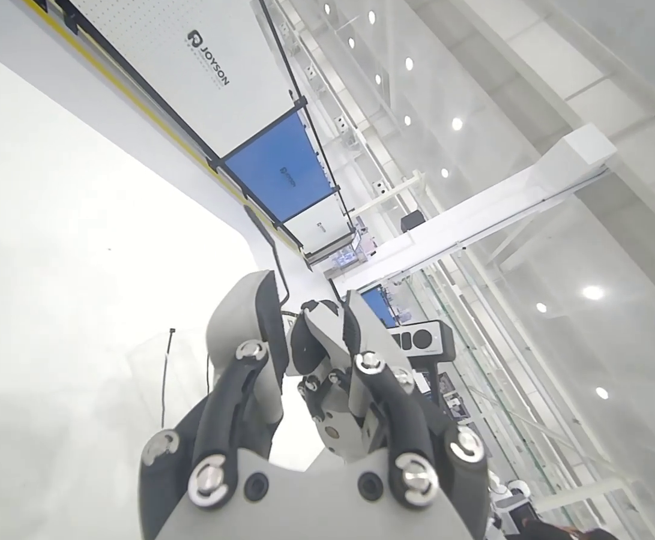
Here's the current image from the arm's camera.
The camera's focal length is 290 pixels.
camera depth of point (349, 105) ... 5.2 m.
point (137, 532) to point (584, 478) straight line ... 6.0 m.
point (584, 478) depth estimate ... 3.7 m.
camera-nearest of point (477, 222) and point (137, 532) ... Point (137, 532).
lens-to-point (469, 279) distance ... 4.8 m.
